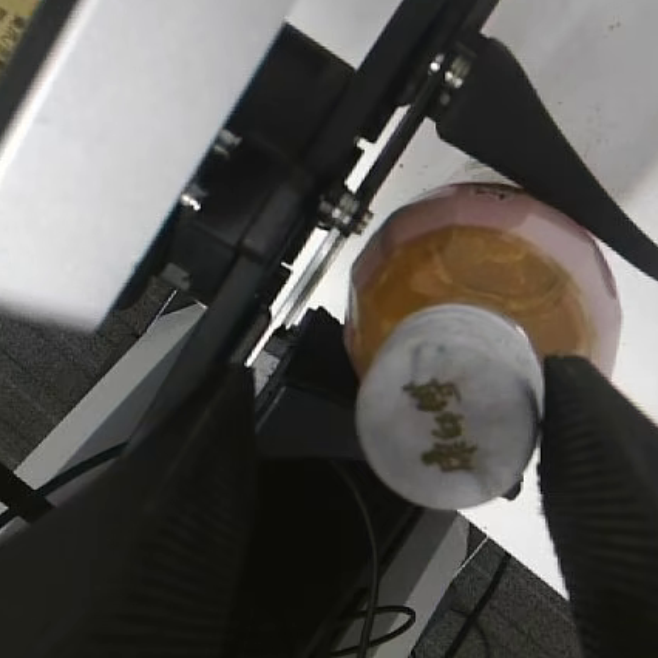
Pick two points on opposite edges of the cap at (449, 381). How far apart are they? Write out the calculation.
True span ≈ 3.4 cm
Edge pixels: (449, 303), (449, 510)
Span in pixels = 510 - 303 = 207 px
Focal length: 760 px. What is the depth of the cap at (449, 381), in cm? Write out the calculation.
Depth = focal length · true span / span in pixels = 760 · 3.4 / 207 = 12.5 cm
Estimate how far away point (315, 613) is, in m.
0.643
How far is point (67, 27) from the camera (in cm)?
9.5
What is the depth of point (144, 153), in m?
0.102
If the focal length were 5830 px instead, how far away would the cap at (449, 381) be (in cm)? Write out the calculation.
Depth = focal length · true span / span in pixels = 5830 · 3.4 / 207 = 95.8 cm
